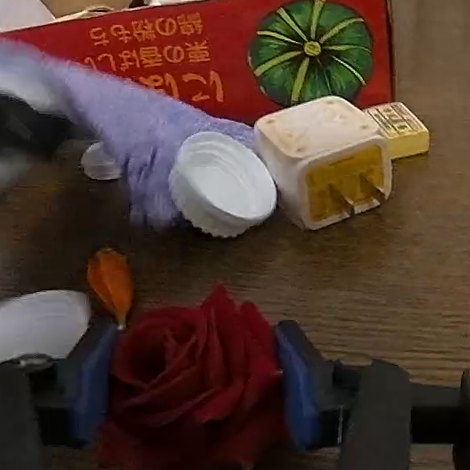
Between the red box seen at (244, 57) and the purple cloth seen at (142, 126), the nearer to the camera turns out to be the purple cloth.
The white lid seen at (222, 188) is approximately forty millimetres in width.
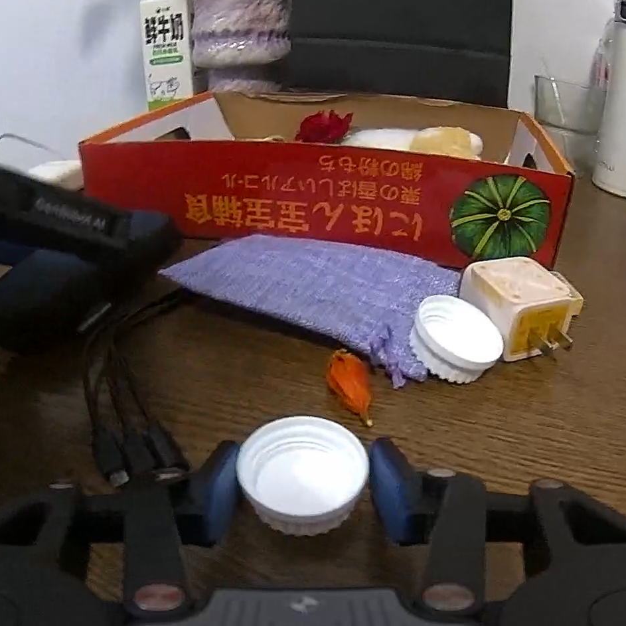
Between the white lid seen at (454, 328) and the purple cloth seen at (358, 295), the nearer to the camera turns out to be the white lid.
